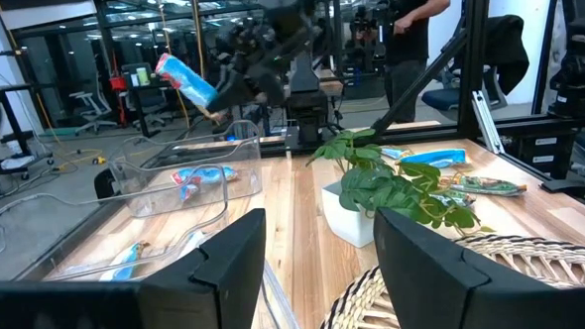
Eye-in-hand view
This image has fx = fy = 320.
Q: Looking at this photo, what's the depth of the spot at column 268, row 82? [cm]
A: 47.3 cm
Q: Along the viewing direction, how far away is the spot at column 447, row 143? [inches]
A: 29.5 in
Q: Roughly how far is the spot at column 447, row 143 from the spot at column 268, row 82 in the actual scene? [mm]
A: 490 mm
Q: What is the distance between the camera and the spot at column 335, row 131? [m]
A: 0.761 m
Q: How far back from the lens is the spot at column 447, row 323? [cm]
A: 6.4 cm
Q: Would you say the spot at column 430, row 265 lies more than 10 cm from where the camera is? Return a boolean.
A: False
